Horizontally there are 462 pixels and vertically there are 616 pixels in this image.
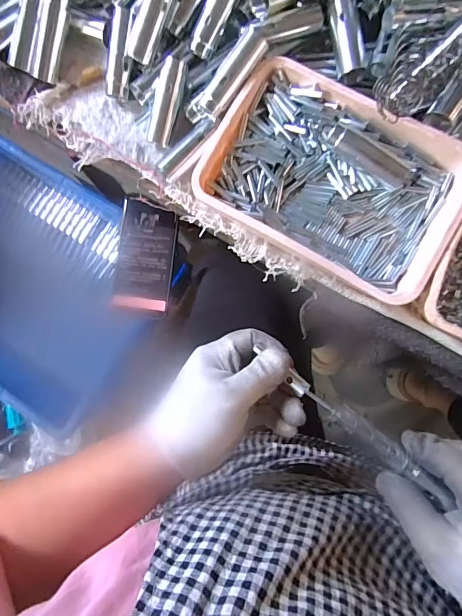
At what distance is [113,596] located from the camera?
20.4cm

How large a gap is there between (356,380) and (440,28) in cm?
70.1

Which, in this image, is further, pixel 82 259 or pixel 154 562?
pixel 82 259

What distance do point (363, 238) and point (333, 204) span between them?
3.9cm

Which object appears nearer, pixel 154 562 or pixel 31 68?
pixel 154 562

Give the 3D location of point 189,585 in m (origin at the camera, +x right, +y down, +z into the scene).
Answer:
(-0.021, 0.138, 0.209)

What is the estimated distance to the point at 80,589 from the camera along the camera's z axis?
0.693 feet

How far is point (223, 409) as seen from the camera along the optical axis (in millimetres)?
284

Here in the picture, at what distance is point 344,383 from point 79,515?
0.723 metres

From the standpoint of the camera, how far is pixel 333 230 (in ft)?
1.168

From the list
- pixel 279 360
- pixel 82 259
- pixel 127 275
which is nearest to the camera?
pixel 279 360

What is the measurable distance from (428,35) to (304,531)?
384 mm

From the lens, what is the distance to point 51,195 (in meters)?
0.656

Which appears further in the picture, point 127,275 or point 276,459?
point 127,275

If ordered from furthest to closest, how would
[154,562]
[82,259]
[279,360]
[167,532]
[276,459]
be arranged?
[82,259] > [276,459] > [279,360] > [167,532] > [154,562]

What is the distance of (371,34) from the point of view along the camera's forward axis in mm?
357

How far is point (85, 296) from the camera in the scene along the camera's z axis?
65.4 centimetres

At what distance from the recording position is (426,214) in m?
0.351

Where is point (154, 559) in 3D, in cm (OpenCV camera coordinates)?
(-4.2, 13.7, 22.7)

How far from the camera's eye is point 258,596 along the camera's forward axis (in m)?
0.210

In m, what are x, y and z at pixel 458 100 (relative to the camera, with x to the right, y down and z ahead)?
(0.176, -0.161, 0.321)

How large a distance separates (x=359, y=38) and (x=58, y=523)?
17.39 inches

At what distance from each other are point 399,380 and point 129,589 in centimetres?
75.8
